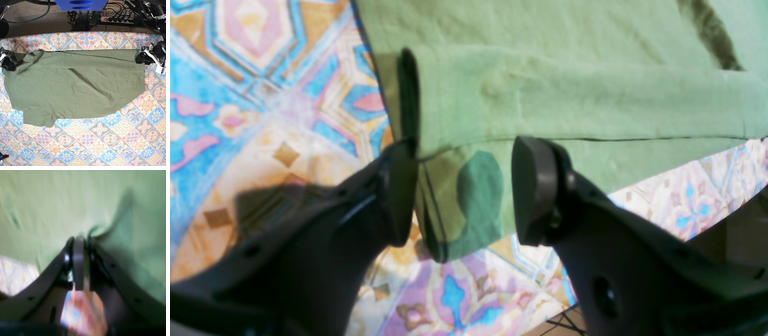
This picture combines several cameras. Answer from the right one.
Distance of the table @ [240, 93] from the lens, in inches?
about 3.9 inches

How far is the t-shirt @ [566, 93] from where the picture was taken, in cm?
about 15.9 centimetres

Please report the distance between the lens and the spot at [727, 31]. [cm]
about 25.3 centimetres

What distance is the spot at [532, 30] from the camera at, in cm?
about 15.7 centimetres

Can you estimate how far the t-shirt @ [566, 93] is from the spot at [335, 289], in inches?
about 6.1 inches

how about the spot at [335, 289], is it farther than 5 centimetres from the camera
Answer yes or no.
yes

